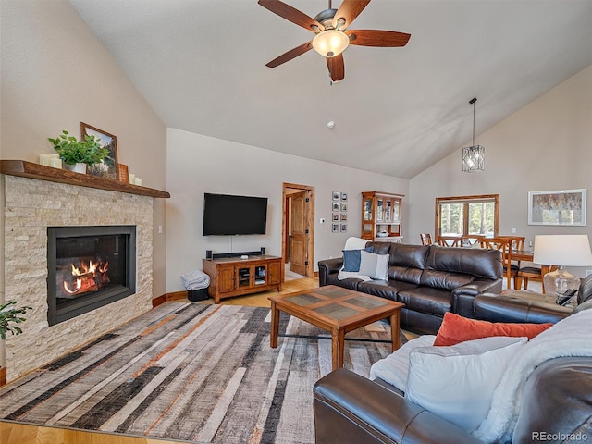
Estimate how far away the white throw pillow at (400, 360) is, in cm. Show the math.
Endpoints: (432, 335), (399, 390)
Physical size: about 33.2 cm
Size in pixels = sqrt((432 - 399)^2 + (390 - 335)^2) = 64 px
Focal length: about 270 px
Distance from the camera = focal length * physical size / size in pixels = 270 * 33.2 / 64 = 140.1 cm
